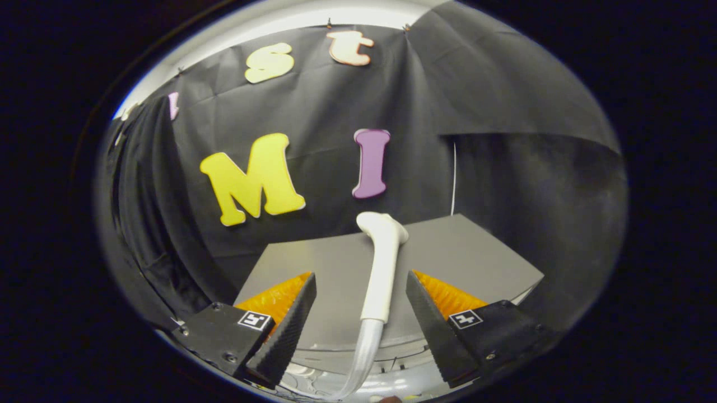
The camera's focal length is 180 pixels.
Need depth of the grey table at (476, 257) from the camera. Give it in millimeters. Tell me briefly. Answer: Somewhere near 266 millimetres.
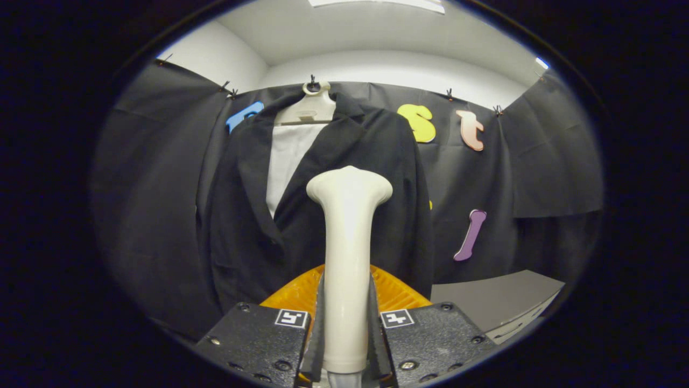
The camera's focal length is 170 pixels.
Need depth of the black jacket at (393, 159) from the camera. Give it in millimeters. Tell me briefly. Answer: Somewhere near 260 millimetres.
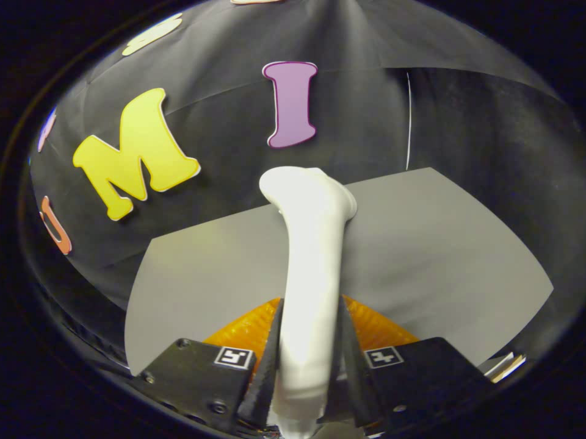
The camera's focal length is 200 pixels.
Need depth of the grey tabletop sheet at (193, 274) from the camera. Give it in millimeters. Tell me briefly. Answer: Somewhere near 196 millimetres.
